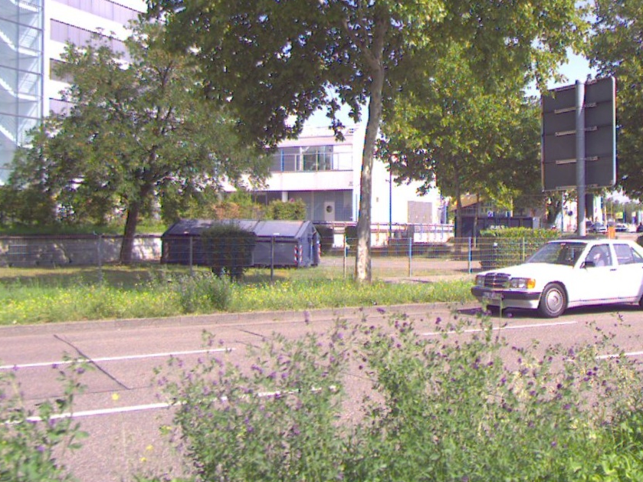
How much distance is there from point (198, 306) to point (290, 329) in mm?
2563

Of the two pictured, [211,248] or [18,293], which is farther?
[211,248]

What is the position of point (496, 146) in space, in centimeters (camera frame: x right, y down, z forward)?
(948, -488, 4009)

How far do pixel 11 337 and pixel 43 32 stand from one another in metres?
61.5

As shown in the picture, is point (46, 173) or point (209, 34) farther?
point (46, 173)

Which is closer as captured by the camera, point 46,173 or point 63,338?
point 63,338

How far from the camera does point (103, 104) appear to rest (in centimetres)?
3151

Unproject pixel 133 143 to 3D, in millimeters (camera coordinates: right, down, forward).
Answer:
(-6613, -3323, 27351)

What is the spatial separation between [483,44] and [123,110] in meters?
15.8

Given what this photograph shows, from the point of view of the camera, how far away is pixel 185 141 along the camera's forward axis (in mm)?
26569

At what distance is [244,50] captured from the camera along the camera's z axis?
1565 centimetres

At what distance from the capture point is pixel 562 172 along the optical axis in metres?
19.8

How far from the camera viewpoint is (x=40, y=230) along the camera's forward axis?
32.7 m

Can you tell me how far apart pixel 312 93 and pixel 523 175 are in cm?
2534

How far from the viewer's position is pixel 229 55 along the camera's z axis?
1769cm

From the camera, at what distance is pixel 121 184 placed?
26932 mm

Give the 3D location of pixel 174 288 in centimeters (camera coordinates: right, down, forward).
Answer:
(-241, 75, 1278)

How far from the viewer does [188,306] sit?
1284cm

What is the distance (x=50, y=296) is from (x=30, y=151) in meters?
17.0

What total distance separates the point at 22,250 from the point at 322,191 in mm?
49343

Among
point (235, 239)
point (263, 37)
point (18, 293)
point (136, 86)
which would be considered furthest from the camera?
point (136, 86)

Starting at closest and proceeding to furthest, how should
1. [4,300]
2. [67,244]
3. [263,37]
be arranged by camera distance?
1. [4,300]
2. [263,37]
3. [67,244]

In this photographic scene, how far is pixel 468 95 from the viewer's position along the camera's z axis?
128 feet
